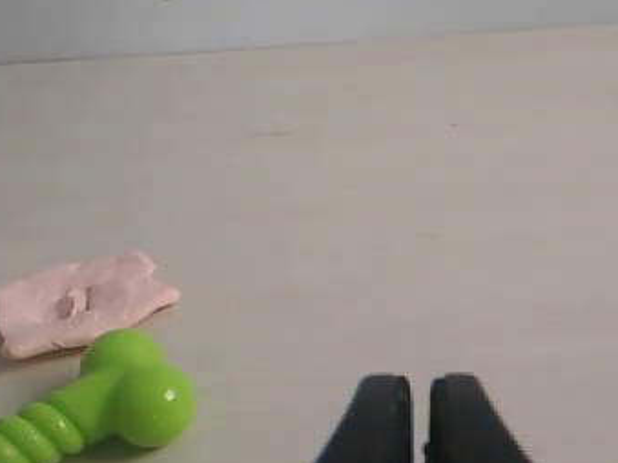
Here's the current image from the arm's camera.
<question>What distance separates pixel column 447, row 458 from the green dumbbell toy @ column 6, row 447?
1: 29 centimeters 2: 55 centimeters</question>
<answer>1</answer>
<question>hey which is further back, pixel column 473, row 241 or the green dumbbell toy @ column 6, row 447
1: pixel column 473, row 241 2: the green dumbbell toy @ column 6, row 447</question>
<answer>1</answer>
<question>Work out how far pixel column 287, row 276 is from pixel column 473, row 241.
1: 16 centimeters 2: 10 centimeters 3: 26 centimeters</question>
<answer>2</answer>
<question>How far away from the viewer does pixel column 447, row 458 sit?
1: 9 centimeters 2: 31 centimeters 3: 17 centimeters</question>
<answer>1</answer>
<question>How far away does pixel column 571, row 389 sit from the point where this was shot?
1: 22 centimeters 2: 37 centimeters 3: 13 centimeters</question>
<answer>2</answer>
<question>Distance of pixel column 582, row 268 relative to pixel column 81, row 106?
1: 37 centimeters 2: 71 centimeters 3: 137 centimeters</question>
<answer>1</answer>
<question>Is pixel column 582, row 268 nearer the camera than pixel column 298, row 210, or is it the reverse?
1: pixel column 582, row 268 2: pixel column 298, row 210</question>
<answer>1</answer>
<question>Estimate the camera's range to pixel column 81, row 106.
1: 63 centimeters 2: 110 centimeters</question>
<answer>1</answer>
